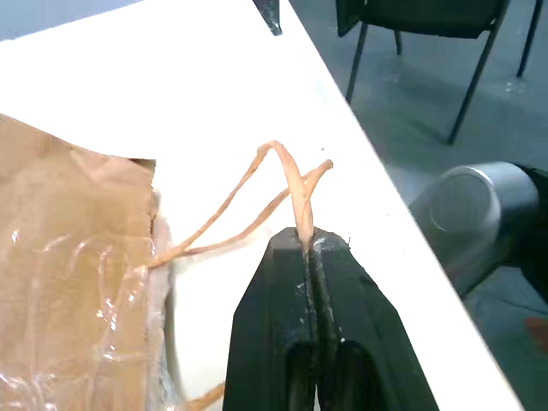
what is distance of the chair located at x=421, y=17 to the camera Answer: 90.5 cm
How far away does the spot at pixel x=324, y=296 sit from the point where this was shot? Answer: 6.7 cm
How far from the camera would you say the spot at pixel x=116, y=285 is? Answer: 14.1 cm
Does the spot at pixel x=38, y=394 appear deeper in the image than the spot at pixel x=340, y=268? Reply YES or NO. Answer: YES
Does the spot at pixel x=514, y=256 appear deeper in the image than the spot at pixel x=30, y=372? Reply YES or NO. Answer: YES
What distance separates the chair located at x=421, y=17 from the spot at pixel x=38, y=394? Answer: 109.1 cm
